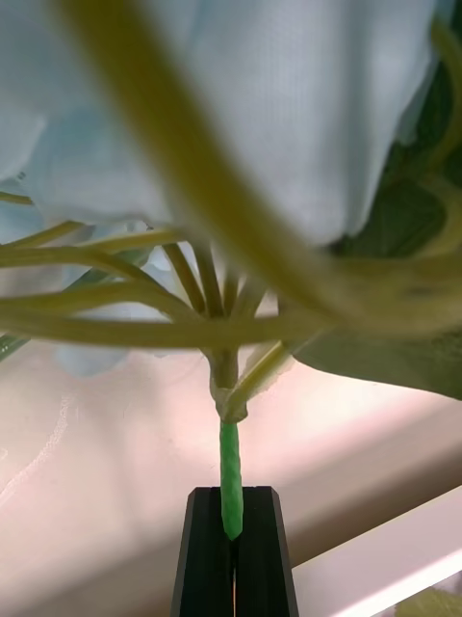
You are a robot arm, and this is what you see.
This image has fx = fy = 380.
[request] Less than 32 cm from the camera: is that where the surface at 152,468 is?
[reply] Yes
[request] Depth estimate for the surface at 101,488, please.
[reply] Around 14 cm
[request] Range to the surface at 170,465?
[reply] Around 14 cm
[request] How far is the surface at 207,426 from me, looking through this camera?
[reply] Around 14 cm
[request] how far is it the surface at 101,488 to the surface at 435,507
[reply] Around 13 cm
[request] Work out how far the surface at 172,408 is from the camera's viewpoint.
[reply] Around 13 cm
